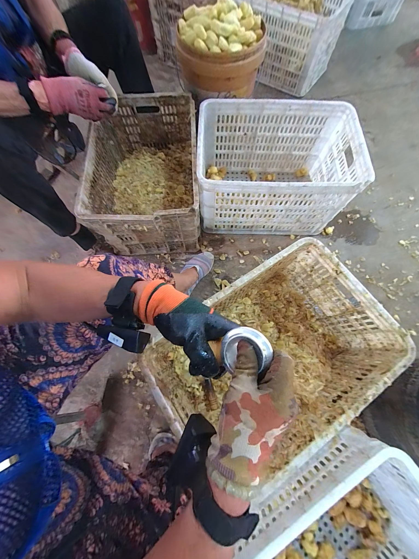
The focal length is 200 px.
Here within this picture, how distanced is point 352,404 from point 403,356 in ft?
0.522

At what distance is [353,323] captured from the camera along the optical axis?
22.16 inches

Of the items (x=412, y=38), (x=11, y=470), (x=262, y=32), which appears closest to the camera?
(x=11, y=470)

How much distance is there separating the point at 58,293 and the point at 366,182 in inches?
31.27

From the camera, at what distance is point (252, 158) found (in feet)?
2.940

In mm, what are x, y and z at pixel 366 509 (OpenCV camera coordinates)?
(418, 610, 541)

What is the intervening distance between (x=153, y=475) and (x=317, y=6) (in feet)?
6.577

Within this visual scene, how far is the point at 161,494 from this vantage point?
1.062 ft

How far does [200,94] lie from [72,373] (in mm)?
951

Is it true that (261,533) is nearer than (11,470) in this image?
No

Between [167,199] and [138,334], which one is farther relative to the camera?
[167,199]

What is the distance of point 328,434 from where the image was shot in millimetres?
395

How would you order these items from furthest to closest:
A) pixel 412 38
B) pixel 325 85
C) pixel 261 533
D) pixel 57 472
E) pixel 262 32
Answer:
pixel 412 38 > pixel 325 85 > pixel 262 32 > pixel 261 533 > pixel 57 472

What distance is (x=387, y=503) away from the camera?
0.536 meters

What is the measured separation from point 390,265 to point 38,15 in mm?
1339

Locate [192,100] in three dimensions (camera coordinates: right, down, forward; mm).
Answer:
(-61, -642, 730)

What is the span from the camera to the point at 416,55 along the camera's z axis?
1.242 metres

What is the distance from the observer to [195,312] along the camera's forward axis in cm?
25.4

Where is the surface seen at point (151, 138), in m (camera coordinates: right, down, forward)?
(-0.241, -0.589, 0.850)

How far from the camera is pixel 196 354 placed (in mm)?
246

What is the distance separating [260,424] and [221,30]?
1.046 meters

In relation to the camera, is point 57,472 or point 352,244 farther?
point 352,244

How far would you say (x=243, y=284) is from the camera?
1.619 feet
